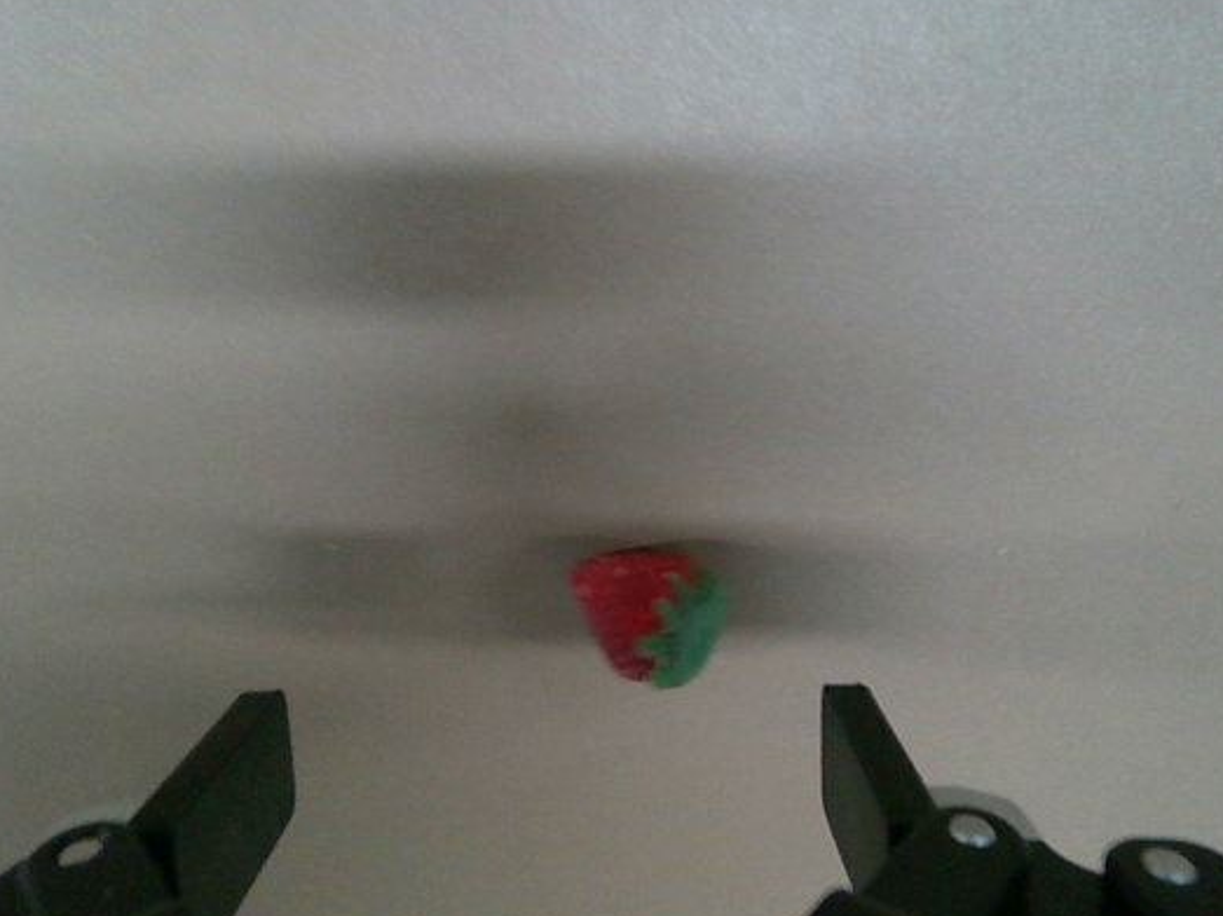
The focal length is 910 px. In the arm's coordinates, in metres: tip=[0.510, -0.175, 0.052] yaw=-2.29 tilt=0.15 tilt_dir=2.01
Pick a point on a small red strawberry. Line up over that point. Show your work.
Small red strawberry: pixel (652, 607)
Where the gripper would land: (585, 584)
Error right in the picture ≈ 0.015 m
Error up in the picture ≈ -0.002 m
Picture right, in the arm's axes = (cos(yaw), sin(yaw)) = (cos(-2.29), sin(-2.29)) = (-0.659, -0.752)
Picture up, in the arm's axes = (-sin(yaw), cos(yaw)) = (0.752, -0.659)
Move = error right · picture right + error up · picture up = 0.015 · (-0.659, -0.752) + (-0.002) · (0.752, -0.659) = (-0.011, -0.010) m
Goal = tip + move = (0.510, -0.175) + (-0.011, -0.010) = (0.499, -0.185) m
Length of the move = √((-0.011)² + (-0.010)²) = 0.015 m
Lined up to begin with (within 0.02 m)? 0.015 < 0.02, so yes
